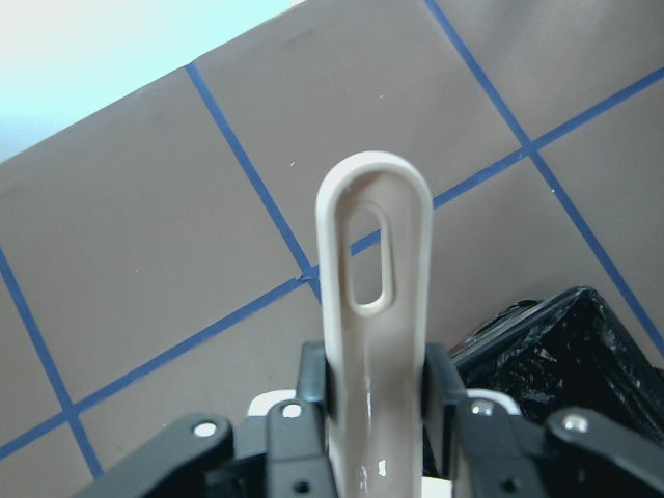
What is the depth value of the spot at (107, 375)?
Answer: 42.3 cm.
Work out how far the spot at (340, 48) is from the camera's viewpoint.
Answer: 46.9 cm.
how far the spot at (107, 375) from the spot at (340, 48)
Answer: 36.9 cm.
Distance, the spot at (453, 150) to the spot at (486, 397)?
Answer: 36.7 cm.
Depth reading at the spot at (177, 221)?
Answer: 44.5 cm.
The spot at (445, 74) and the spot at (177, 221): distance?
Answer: 28.7 cm.
